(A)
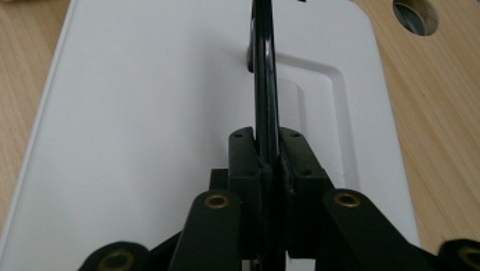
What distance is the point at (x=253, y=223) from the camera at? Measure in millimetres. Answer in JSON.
{"answer_mm": 78}
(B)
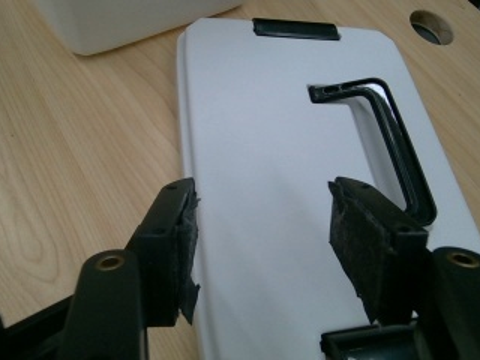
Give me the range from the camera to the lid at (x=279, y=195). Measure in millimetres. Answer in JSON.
{"answer_mm": 185}
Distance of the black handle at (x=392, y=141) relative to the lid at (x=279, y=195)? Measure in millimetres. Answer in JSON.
{"answer_mm": 81}
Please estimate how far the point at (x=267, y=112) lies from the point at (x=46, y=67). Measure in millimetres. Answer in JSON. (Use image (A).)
{"answer_mm": 166}
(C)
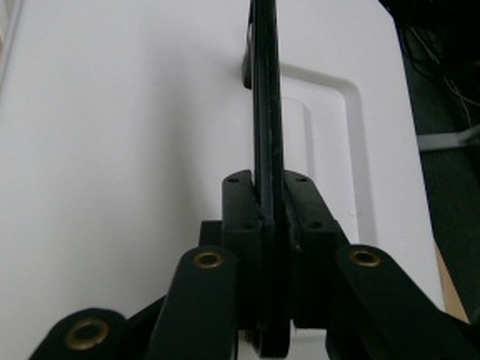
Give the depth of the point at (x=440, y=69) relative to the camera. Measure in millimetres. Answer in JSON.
{"answer_mm": 1717}
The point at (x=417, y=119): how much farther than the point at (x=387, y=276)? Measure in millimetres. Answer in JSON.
{"answer_mm": 1480}
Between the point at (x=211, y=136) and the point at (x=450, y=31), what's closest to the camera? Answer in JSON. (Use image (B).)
{"answer": "point at (x=211, y=136)"}
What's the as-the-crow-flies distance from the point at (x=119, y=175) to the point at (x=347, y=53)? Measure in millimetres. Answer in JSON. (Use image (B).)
{"answer_mm": 188}
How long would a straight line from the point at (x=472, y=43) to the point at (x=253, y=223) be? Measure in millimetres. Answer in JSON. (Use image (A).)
{"answer_mm": 319}
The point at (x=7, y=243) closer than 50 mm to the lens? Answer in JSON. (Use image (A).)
{"answer": false}
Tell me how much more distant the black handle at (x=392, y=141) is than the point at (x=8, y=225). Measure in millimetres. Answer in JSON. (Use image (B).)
{"answer_mm": 29}
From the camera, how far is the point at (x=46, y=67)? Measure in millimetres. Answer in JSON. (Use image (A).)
{"answer_mm": 189}
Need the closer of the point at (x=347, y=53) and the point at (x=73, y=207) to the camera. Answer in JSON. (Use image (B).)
{"answer": "point at (x=73, y=207)"}
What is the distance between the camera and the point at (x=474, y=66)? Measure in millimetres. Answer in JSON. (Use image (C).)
{"answer_mm": 1761}
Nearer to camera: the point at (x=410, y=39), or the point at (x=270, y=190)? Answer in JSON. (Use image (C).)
{"answer": "point at (x=270, y=190)"}
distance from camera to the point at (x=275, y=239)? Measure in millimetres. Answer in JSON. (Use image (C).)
{"answer_mm": 89}
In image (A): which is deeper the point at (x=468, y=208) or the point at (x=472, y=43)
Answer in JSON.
{"answer": "point at (x=472, y=43)"}
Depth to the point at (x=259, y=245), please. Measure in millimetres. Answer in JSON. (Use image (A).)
{"answer_mm": 80}
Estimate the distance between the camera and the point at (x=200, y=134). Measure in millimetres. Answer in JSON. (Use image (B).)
{"answer_mm": 191}
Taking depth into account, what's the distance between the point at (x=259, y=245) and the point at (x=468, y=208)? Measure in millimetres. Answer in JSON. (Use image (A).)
{"answer_mm": 225}
